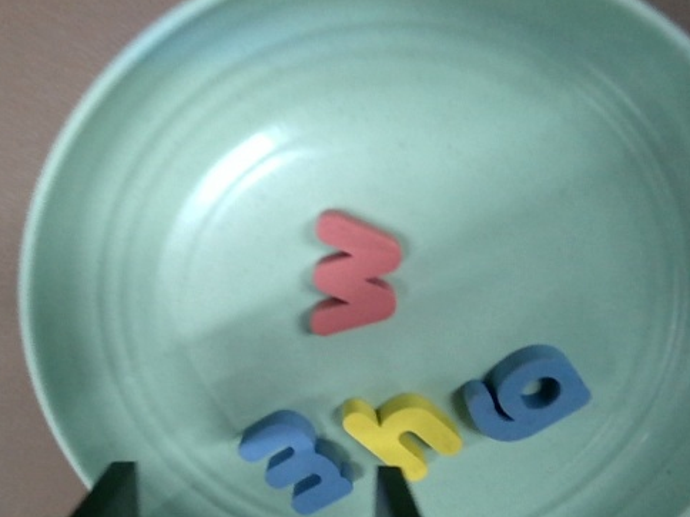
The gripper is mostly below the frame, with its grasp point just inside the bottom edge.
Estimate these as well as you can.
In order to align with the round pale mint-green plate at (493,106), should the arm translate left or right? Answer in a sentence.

Aligning the TCP with the round pale mint-green plate at (493,106) requires a shift to the right.

